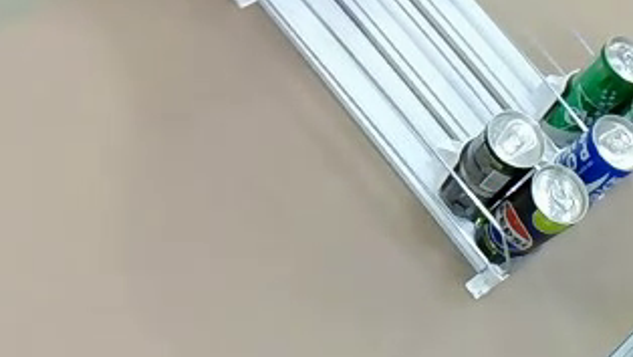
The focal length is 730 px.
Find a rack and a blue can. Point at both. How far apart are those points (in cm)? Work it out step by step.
Rack: pixel (408, 51), depth ≈ 70.7 cm
Blue can: pixel (609, 152), depth ≈ 57.7 cm
Difference across the image ≈ 20.7 cm
Depth difference = 70.7 - 57.7 = 13.0 cm
Distance = √(difference across the image² + depth difference²) = √(20.7² + 13.0²) = 24.4 cm
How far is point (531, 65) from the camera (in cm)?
75.7
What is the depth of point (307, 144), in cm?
64.5
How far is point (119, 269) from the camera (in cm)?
55.8
